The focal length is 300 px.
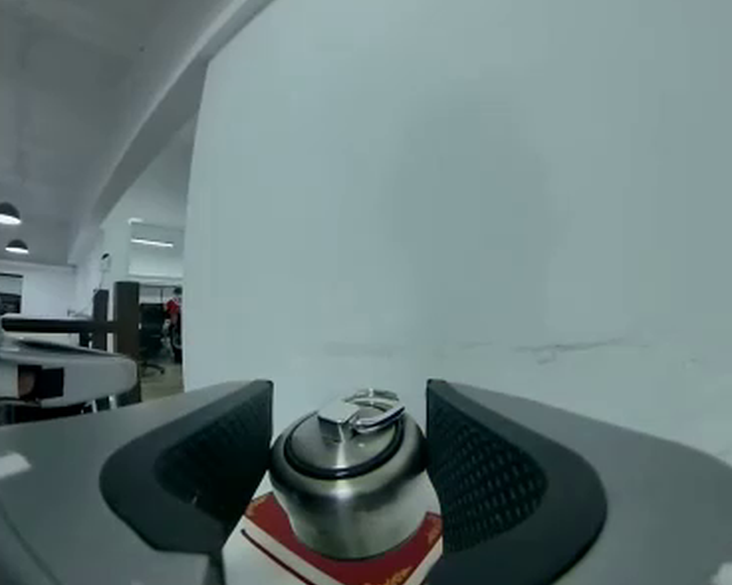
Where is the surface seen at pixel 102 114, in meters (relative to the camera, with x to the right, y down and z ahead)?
(-3.425, -2.166, 2.614)

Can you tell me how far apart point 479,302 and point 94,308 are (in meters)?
3.460

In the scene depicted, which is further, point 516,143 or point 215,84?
point 215,84

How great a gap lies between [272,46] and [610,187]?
2.920 feet

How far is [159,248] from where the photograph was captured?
4.245m

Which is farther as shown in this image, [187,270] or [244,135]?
[187,270]

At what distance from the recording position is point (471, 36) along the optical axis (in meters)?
0.354

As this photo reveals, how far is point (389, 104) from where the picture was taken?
0.443 meters

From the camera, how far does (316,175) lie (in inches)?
21.23

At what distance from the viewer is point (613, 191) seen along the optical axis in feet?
0.909

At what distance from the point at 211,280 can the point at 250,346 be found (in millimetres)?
255

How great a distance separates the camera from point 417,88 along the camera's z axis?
0.413 m

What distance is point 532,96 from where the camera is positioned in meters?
0.318

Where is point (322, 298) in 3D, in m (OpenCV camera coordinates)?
(-0.077, 0.011, 0.526)

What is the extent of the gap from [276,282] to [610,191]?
1.882ft

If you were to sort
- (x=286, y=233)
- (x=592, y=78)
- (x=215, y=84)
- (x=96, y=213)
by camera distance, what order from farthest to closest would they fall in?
(x=96, y=213) > (x=215, y=84) > (x=286, y=233) > (x=592, y=78)

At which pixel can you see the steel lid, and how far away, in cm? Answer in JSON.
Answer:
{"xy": [348, 480], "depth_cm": 7.6}

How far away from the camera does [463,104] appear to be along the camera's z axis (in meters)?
0.373
